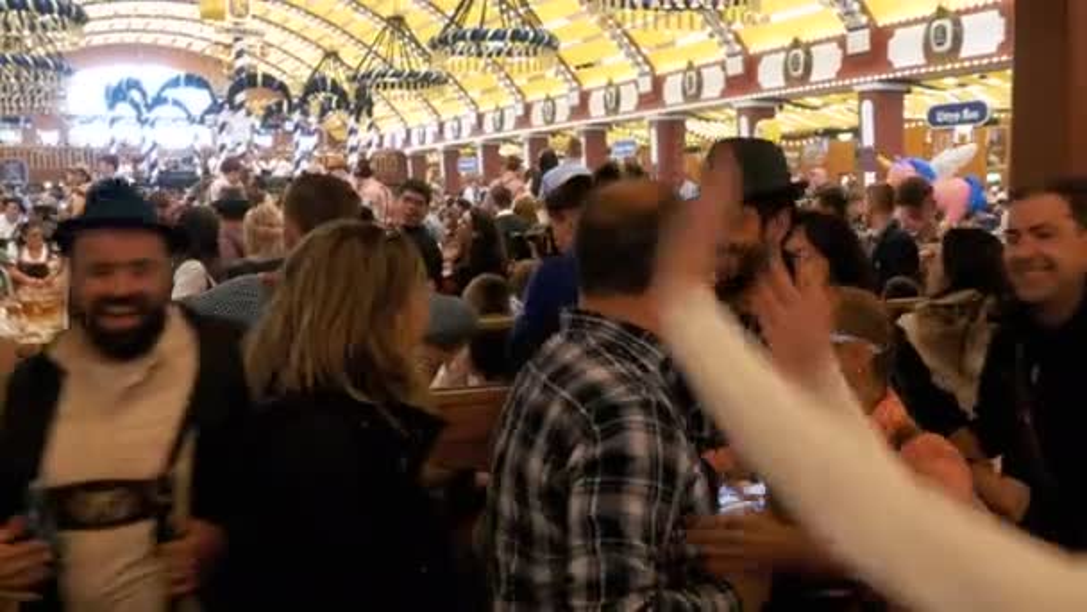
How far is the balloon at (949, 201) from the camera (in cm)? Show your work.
Opposite edges: (952, 176), (952, 226)
Physical size ≈ 32.8 cm
Apparent size = 226 - 176 = 50 px
Focal length ≈ 1230 px
Distance from the camera = focal length × physical size / apparent size = 1230 × 32.8 / 50 = 806.9 cm
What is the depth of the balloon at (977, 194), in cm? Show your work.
Opposite edges: (970, 174), (975, 213)
Physical size ≈ 28.2 cm
Apparent size = √((975 - 970)² + (213 - 174)²) = 39 px
Distance from the camera = focal length × physical size / apparent size = 1230 × 28.2 / 39 = 889.4 cm
